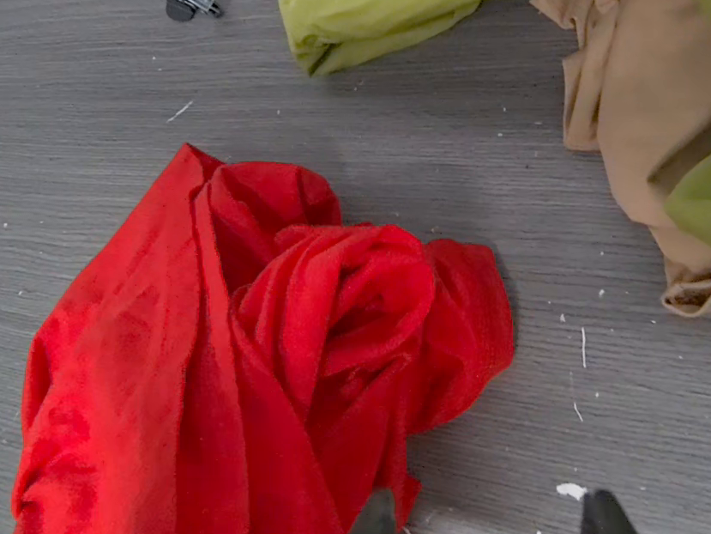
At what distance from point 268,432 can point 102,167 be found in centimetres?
29.2

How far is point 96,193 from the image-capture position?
449 millimetres

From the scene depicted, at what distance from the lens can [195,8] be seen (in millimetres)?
425

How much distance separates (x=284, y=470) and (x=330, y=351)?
0.141 feet

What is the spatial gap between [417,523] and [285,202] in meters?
0.15

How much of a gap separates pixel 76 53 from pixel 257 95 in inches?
7.68

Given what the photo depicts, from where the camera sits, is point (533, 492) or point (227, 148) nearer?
point (533, 492)

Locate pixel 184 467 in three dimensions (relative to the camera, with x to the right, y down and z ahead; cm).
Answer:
(-5.4, 6.2, 22.7)

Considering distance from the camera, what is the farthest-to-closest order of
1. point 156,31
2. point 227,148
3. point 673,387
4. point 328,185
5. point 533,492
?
point 156,31 > point 227,148 > point 328,185 > point 533,492 > point 673,387

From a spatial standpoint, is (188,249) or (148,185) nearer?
(188,249)

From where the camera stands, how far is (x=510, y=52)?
0.984 feet

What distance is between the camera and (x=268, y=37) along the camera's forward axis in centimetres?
39.9

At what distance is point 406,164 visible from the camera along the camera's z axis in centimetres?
32.2

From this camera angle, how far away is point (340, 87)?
35.7cm

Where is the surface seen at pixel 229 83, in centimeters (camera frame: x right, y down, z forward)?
(-8.1, -11.7, 40.8)

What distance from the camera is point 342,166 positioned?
34.5 cm

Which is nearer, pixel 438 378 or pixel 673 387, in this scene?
pixel 673 387

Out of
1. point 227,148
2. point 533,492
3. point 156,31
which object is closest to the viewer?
point 533,492

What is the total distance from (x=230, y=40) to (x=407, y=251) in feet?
0.84

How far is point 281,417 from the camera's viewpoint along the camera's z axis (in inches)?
8.92

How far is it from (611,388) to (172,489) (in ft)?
0.56

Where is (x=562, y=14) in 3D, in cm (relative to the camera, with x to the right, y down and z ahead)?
(11.0, -12.8, 28.4)

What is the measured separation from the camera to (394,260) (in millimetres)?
232
